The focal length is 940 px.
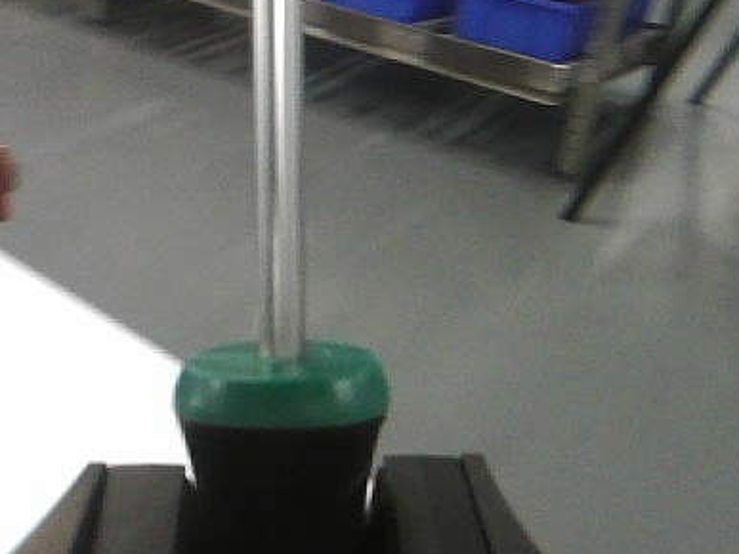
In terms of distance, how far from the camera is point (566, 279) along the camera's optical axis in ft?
7.55

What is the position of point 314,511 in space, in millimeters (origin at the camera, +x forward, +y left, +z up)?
(96, 6, -24)

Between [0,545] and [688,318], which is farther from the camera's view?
[688,318]

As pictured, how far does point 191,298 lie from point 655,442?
39.53 inches

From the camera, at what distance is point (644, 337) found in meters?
2.13

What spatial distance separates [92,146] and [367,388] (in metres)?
2.73

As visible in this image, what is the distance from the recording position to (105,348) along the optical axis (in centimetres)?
78.2

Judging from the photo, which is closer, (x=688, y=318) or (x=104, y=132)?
(x=688, y=318)

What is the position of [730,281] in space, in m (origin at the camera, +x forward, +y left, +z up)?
(2.355, -0.855, -0.012)

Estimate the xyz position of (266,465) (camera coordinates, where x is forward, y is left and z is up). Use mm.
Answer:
(94, 10, -19)

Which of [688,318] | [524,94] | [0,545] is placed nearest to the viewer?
[0,545]

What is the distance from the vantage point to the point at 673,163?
2.88 m

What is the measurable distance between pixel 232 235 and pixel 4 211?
134.1 centimetres

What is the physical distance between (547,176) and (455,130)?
1.182ft

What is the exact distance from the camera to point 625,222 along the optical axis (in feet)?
8.39

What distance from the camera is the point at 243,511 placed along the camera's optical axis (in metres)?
0.10

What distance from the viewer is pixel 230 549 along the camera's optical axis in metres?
0.10

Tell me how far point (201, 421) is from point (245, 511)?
0.034 feet

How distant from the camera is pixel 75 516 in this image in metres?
0.09

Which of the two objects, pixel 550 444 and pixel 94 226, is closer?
pixel 550 444

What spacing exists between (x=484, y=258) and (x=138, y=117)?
1.21 m

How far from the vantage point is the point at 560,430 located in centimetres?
184.9

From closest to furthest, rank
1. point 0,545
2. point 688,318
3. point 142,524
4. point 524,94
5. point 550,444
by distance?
1. point 142,524
2. point 0,545
3. point 550,444
4. point 688,318
5. point 524,94
